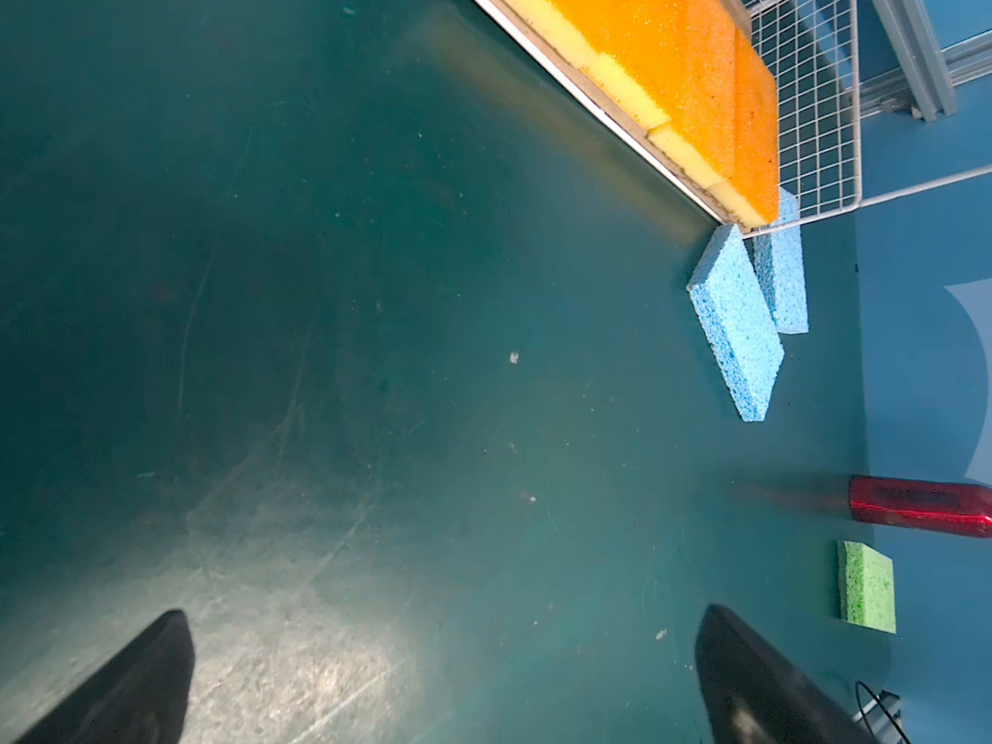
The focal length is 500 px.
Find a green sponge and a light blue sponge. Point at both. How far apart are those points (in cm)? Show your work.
Green sponge: pixel (865, 570), depth ~ 48.1 cm
Light blue sponge: pixel (735, 318), depth ~ 35.3 cm
Gap across the image ~ 29.7 cm
Depth gap = 48.1 - 35.3 = 12.8 cm
Straight-line distance = sqrt(gap across the image**2 + depth gap**2) = sqrt(29.7**2 + 12.8**2) = 32.3 cm
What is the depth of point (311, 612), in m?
0.163
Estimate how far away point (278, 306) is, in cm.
16.4
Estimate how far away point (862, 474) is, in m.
0.576
